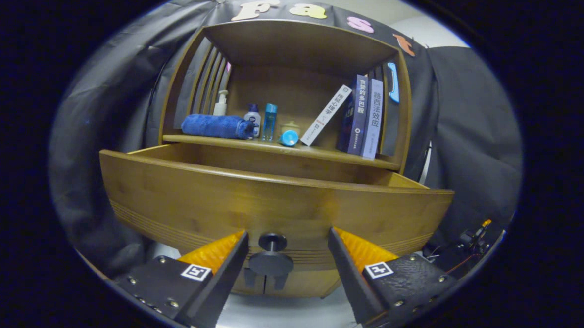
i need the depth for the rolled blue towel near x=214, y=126 ~32.2 centimeters
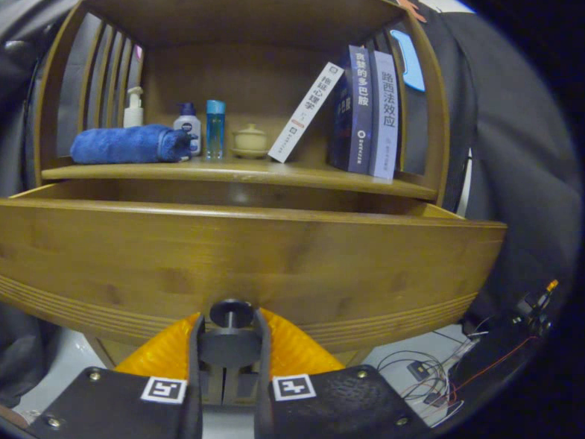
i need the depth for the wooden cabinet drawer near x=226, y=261 ~13.6 centimeters
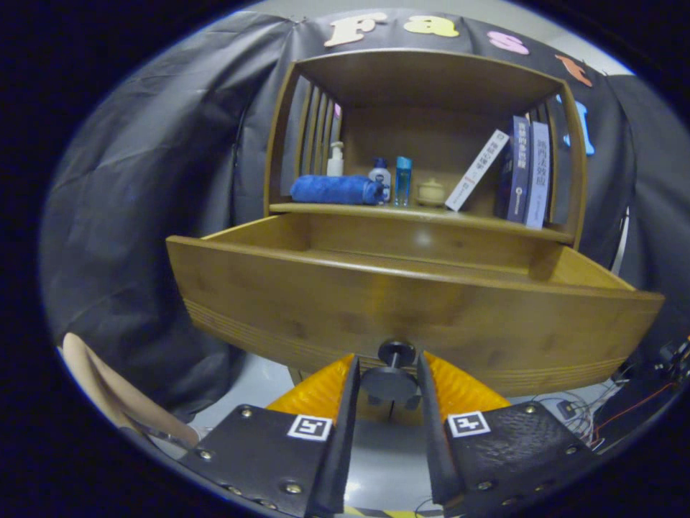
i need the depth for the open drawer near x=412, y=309 ~14.2 centimeters
